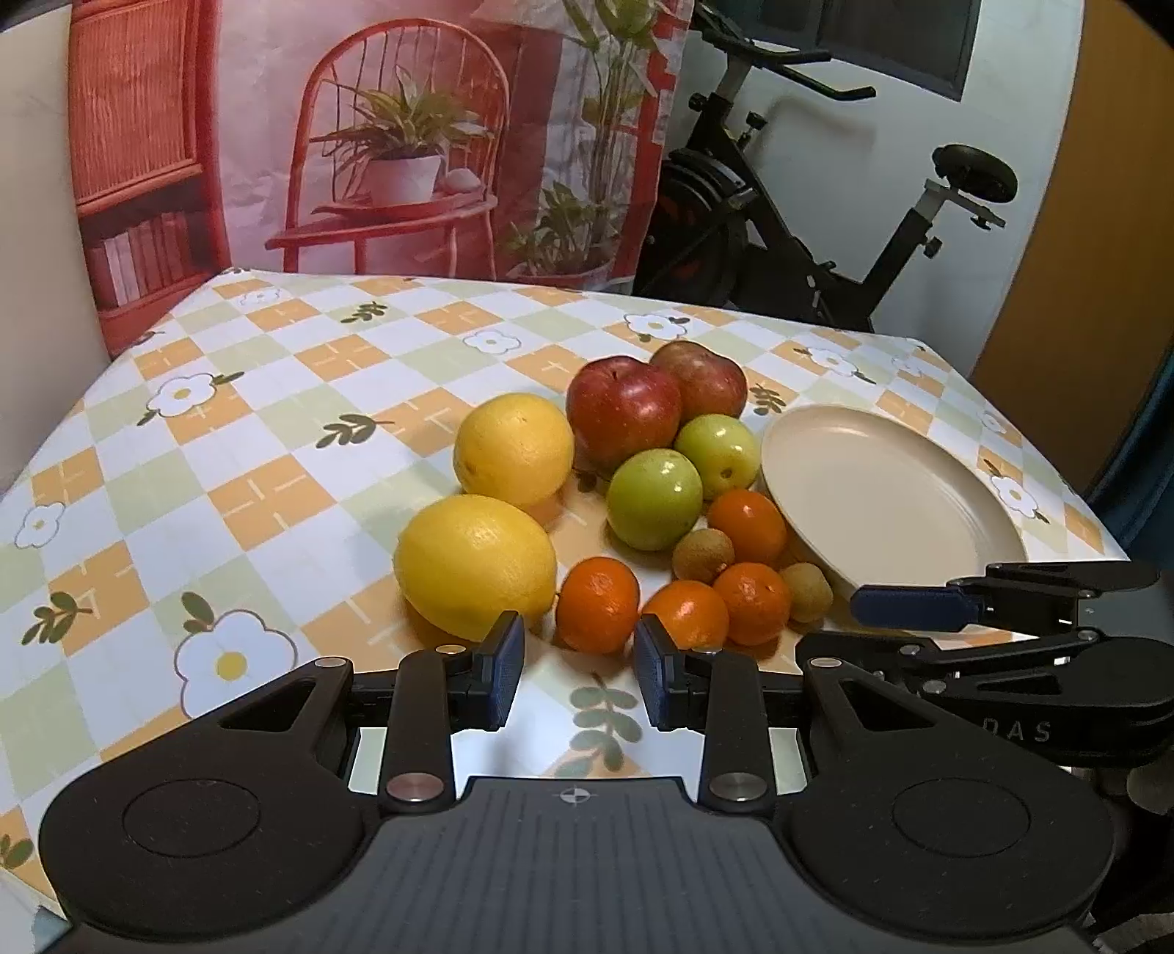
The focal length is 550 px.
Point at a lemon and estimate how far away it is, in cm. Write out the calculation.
Position in the image: (470, 558)
Edges: (400, 586), (551, 545)
Apparent size = sqrt((551 - 400)^2 + (586 - 545)^2) = 156 px
Real size ≈ 5.9 cm
Distance from the camera = focal length * real size / apparent size = 550 * 5.9 / 156 = 20.8 cm
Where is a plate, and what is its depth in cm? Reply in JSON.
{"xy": [882, 505], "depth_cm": 31.8}
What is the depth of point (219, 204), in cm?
56.5
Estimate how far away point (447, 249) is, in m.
0.936
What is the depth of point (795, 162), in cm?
128.1
